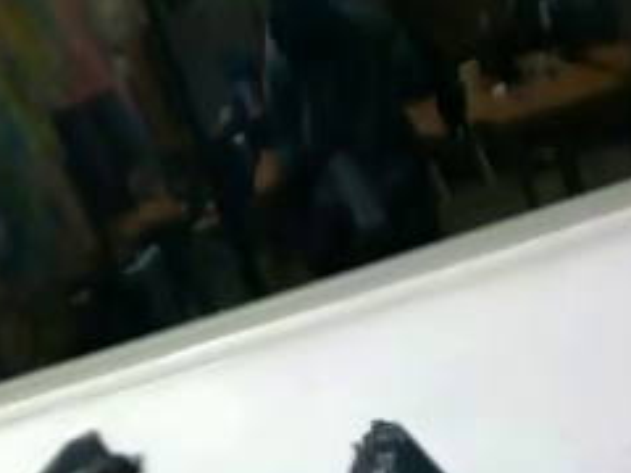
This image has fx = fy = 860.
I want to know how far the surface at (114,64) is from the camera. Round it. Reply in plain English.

The depth is 79 centimetres.

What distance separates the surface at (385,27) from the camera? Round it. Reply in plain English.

It's about 78 centimetres away.

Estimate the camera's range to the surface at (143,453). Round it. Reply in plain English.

Estimated at 82 centimetres.

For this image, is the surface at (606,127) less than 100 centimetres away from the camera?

yes

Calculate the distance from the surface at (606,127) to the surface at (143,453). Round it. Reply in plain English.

Just about 53 centimetres.

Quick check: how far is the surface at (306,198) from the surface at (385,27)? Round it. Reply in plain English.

The distance is about 17 centimetres.

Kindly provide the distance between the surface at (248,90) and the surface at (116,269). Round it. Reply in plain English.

~22 centimetres

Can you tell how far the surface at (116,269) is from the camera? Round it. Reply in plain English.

I'd estimate 83 centimetres.

